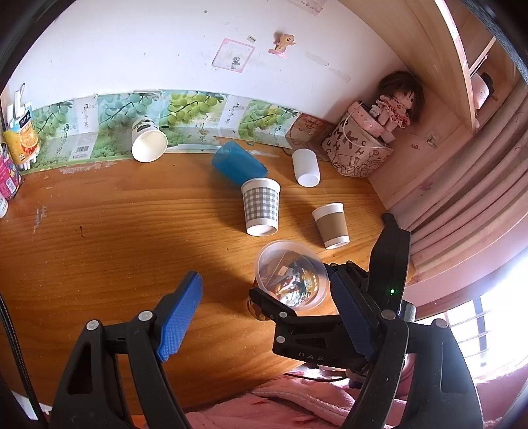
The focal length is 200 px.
Is the patterned bag seen at (x=354, y=152) less likely than the white cup seen at (x=149, y=142) to fit entirely within the robot hand?
Answer:
Yes.
If the picture were reflected across its vertical centre line, is the white cup seen at (x=149, y=142) then to the left or right of the small paper cup seen at (x=259, y=192)?
Answer:
Right.
If a cursor moved straight across the picture from right to left, would it pass the white cup seen at (x=149, y=142) before the blue cup seen at (x=235, y=163)?
Answer:
No.
Suppose you set the white cup seen at (x=149, y=142) and the patterned bag seen at (x=354, y=152) one over the other. Which one could be fully concealed beneath the other, the patterned bag seen at (x=354, y=152) or the white cup seen at (x=149, y=142)?
Answer:
The white cup.
